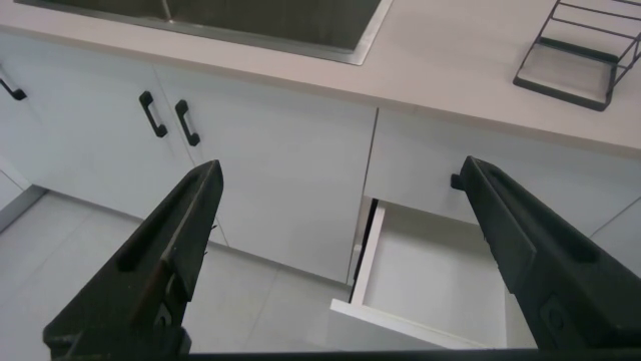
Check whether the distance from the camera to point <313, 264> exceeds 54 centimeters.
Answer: yep
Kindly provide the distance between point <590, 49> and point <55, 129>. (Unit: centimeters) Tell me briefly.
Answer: Looks like 115.5 centimeters.
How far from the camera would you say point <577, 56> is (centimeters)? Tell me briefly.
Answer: Estimated at 54.1 centimeters.
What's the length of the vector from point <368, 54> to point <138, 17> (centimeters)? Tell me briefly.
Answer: 42.3 centimeters
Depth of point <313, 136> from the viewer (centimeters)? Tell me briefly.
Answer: Its depth is about 56.6 centimeters.
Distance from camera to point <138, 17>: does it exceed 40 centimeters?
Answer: yep
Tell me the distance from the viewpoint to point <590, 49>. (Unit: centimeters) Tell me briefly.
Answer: Its depth is about 51.8 centimeters.
